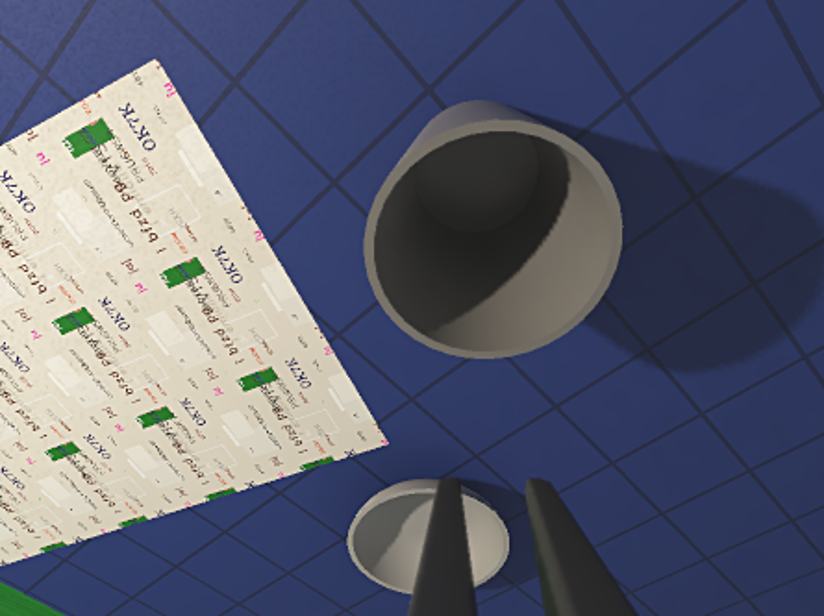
Prompt: The cup located at x=491, y=234: how far in front of the fingers, along the direction the hand points, in inches? Return JSON.
Response: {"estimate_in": 6.9}

Prompt: The sheet of paper located at x=60, y=335, left of the hand or right of it? Return JSON.
Response: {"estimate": "left"}

Prompt: What forward advance puts the fingertips level with the bowl located at x=404, y=528, in inches? Return JSON.
Response: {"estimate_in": 7.1}

Prompt: Where is the bowl located at x=404, y=528 left-right relative to the gripper fingers, and how far, in inches? Return JSON. Positive means right.
Response: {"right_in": -0.5}

Prompt: What lateral offset do the fingertips have to make up to be aligned with the point at x=97, y=441, in inches? Return JSON. Positive means right.
Response: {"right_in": -7.4}

